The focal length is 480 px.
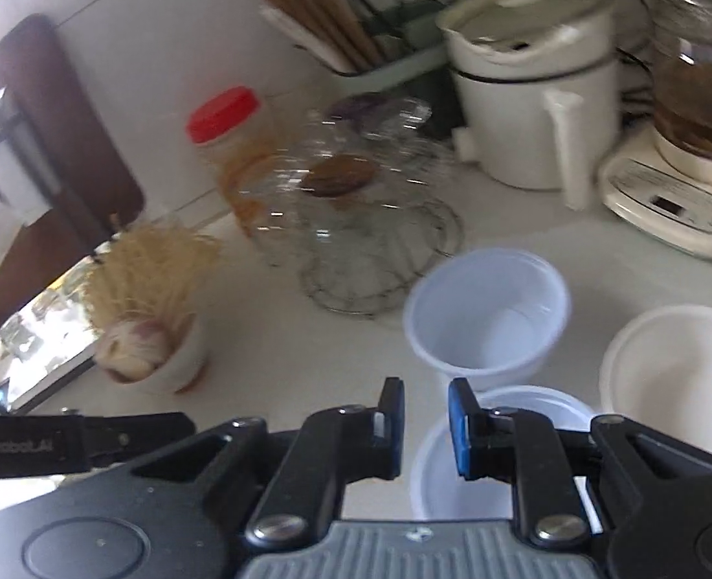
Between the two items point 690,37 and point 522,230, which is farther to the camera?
point 522,230

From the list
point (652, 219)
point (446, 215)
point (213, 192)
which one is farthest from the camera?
point (213, 192)

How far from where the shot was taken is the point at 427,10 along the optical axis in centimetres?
52.1

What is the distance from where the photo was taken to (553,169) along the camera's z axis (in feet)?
1.411

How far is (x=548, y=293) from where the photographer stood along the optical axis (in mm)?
336

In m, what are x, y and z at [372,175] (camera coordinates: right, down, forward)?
(0.011, -0.084, 0.349)

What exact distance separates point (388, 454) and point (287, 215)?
331 mm

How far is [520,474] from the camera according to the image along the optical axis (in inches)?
2.71

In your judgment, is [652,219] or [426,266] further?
[426,266]

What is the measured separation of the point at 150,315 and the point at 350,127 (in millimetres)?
254

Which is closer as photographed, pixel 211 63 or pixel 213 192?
pixel 211 63

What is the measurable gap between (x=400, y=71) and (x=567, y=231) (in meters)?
0.250

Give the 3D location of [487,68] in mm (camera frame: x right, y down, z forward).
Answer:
(113, -198, 384)

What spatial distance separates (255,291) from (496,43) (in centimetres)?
34.8

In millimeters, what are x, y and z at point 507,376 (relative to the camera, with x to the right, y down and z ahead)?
(99, 58, 301)

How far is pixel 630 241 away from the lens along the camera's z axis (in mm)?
376

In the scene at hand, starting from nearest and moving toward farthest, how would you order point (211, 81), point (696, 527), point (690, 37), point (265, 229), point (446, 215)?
1. point (696, 527)
2. point (690, 37)
3. point (265, 229)
4. point (446, 215)
5. point (211, 81)

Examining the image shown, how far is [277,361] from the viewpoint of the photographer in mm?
438

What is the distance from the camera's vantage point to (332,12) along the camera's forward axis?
0.466 m

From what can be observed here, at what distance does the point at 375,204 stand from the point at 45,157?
1.260 ft

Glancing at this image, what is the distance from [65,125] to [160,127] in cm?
13.0

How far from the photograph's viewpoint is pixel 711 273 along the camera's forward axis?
0.320 meters

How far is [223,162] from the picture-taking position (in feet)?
1.714
